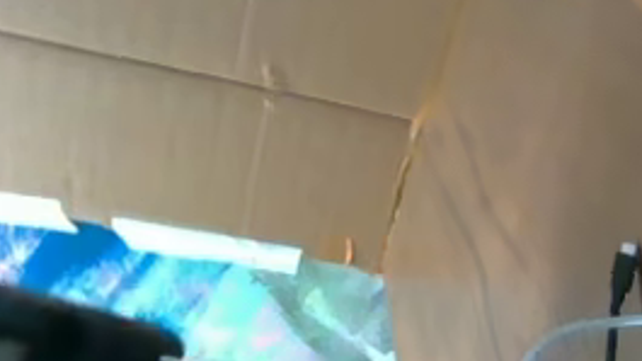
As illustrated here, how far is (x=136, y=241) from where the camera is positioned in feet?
3.371

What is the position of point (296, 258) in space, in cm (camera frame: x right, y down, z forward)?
(-2.9, 10.3, 103.8)

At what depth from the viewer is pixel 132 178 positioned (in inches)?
38.76

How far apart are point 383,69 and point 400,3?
77 millimetres

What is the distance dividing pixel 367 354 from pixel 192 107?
42.6cm

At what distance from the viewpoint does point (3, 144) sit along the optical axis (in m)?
0.964

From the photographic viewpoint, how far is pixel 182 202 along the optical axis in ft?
3.284

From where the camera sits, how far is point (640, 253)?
1.204 feet

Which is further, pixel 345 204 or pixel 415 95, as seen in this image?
pixel 345 204

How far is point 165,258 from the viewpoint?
1040mm

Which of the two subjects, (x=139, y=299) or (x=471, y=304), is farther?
(x=139, y=299)

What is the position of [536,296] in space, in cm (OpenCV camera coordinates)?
(13.9, 7.5, 49.0)

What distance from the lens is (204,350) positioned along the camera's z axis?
1.108 meters

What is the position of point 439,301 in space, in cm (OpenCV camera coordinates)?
(11.0, 11.2, 71.3)

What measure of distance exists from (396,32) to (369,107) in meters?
0.094

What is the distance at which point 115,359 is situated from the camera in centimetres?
19.9

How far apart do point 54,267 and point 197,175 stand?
0.231 metres

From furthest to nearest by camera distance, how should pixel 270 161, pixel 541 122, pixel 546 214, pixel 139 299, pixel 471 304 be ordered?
pixel 139 299 → pixel 270 161 → pixel 471 304 → pixel 541 122 → pixel 546 214

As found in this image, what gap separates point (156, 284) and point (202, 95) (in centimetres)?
27.6

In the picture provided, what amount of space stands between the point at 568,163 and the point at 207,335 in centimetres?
72.5

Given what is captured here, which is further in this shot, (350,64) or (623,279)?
(350,64)

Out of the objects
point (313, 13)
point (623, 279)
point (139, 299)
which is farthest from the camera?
point (139, 299)

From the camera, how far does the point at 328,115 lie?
0.943m
